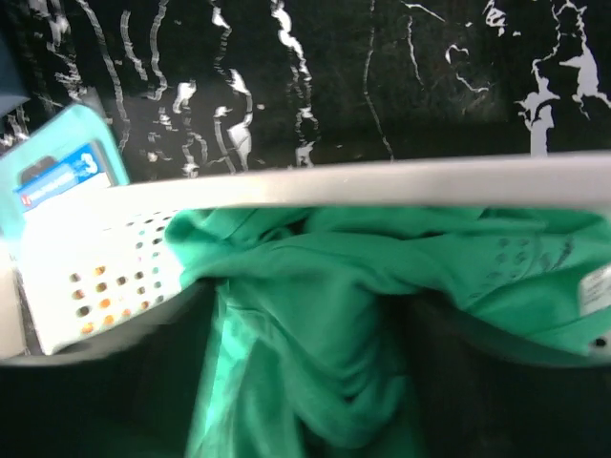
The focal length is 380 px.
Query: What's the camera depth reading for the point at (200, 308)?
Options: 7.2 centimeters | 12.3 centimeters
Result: 12.3 centimeters
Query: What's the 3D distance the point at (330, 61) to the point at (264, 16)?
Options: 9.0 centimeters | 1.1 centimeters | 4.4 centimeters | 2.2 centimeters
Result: 4.4 centimeters
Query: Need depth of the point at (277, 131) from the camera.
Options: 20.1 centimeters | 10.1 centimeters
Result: 20.1 centimeters
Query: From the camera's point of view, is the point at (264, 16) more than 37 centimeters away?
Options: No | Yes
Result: No
